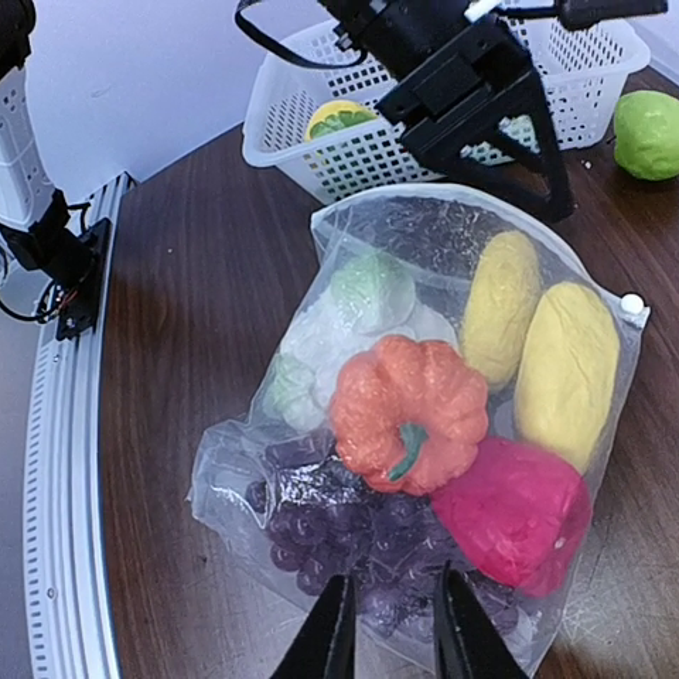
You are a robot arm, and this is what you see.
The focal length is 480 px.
Q1. Is the green ball closer to the left or right edge of the photo? Format: JSON
A1. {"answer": "right"}

Q2. If you covered the half of the photo that doesn't show the green ball, which half would stay visible, right or left? Format: JSON
A2. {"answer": "right"}

